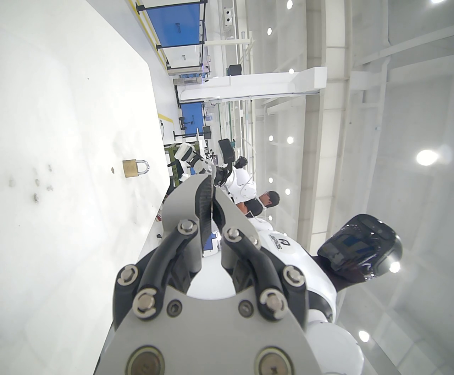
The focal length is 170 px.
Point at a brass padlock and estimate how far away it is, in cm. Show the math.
Pixel: (129, 166)
Edges: (135, 159), (137, 176)
Span in pixels = sqrt((137 - 135)^2 + (176 - 159)^2) = 17 px
Actual span ≈ 4.4 cm
Distance = focal length * actual span / span in pixels = 170 * 4.4 / 17 = 44.0 cm
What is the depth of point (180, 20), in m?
3.08
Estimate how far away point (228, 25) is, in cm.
429.1
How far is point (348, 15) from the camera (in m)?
2.59
